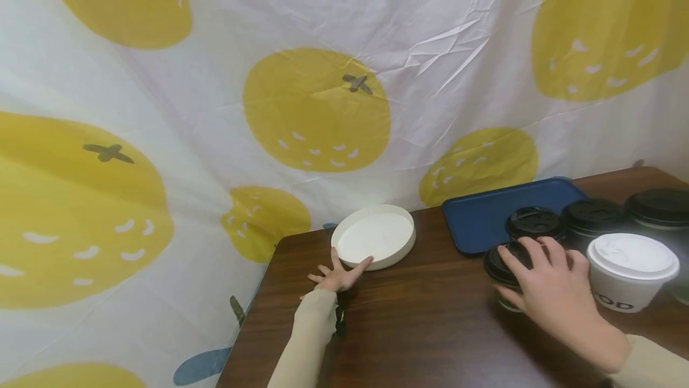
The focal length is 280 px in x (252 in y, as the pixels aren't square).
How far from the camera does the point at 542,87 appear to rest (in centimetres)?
58.0

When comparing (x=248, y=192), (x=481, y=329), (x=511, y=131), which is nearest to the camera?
(x=481, y=329)

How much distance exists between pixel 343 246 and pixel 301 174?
232 mm

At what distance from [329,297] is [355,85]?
443 millimetres

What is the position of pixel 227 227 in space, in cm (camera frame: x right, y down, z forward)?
(-30.6, 9.0, 69.7)

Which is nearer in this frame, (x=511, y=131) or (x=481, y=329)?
(x=481, y=329)

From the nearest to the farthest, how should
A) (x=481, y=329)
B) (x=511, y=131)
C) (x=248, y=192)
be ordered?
(x=481, y=329) → (x=511, y=131) → (x=248, y=192)

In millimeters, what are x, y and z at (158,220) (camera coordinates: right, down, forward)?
(-357, 53, 516)

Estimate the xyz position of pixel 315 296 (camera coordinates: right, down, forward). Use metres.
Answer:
(-0.060, 0.198, 0.490)

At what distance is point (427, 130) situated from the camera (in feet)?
1.99

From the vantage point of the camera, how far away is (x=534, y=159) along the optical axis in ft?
2.23

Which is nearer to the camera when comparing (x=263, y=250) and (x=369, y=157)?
(x=369, y=157)

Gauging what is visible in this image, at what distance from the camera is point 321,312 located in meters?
0.46

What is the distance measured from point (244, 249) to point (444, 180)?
1.832ft

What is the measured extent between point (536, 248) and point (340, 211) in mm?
505

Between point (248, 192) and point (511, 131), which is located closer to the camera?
point (511, 131)

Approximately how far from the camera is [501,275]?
16.74 inches

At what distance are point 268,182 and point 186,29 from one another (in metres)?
0.39

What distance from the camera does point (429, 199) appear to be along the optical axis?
29.92 inches

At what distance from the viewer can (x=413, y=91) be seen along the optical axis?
1.810 ft

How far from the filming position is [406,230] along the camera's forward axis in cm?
66.7

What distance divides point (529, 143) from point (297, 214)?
24.79 inches

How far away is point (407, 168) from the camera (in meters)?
0.68
